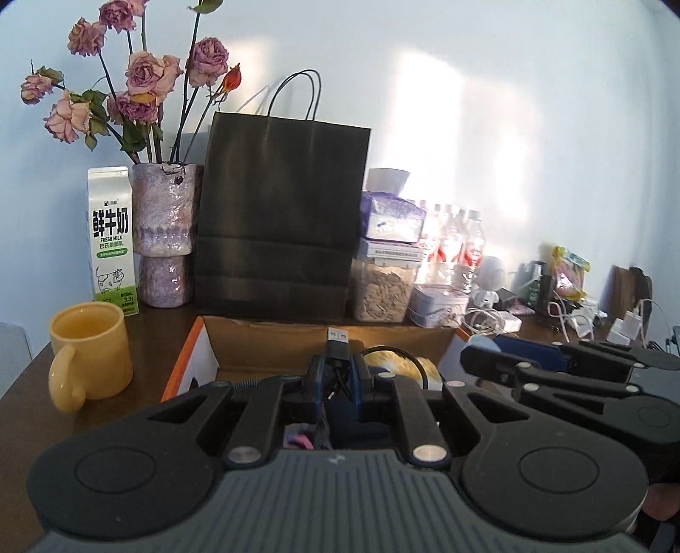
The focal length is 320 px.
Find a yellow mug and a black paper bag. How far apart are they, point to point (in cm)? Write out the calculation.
Yellow mug: at (93, 373), depth ~ 24.1 cm
Black paper bag: at (277, 237), depth ~ 49.2 cm
Offset across the image ~ 22.3 cm
Depth offset = 49.2 - 24.1 = 25.1 cm
Total distance = sqrt(offset across the image**2 + depth offset**2) = sqrt(22.3**2 + 25.1**2) = 33.6 cm
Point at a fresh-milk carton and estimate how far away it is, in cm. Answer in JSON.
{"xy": [109, 192], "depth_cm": 36.0}
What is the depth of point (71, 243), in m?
0.499
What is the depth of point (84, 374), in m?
0.233
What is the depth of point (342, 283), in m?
0.531
